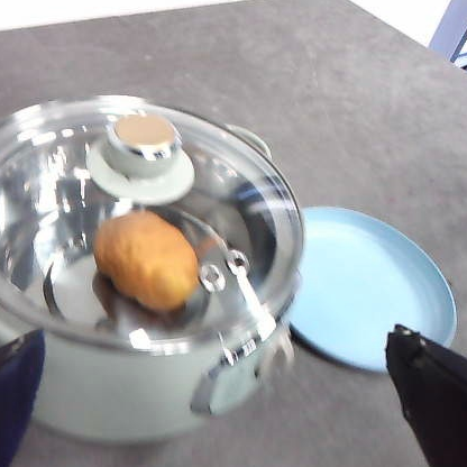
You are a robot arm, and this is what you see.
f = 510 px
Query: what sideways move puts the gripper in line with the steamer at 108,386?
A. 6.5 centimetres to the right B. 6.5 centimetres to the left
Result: B
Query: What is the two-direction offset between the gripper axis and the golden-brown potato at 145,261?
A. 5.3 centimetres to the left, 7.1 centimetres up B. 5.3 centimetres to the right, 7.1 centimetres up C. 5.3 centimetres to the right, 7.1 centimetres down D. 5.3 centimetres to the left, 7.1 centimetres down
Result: D
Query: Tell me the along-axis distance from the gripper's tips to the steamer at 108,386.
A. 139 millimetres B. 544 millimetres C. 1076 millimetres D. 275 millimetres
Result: A
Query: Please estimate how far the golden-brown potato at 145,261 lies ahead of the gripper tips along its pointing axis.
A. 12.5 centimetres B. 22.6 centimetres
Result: B
